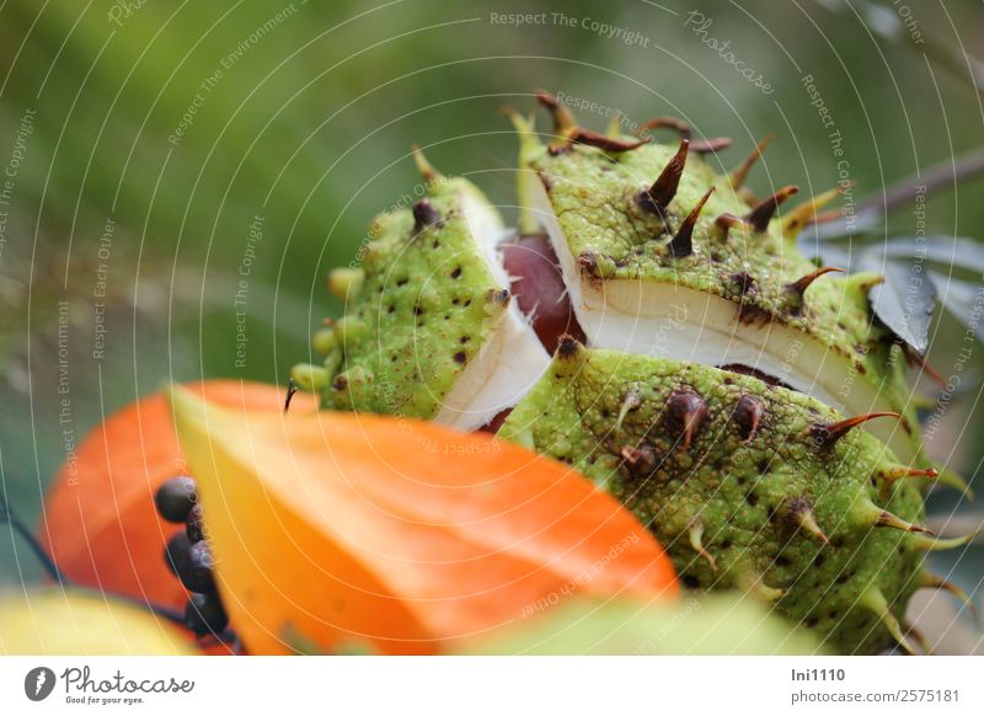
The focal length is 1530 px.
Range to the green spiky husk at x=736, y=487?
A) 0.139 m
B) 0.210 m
A
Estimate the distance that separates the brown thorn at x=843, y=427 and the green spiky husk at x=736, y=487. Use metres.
0.012 m
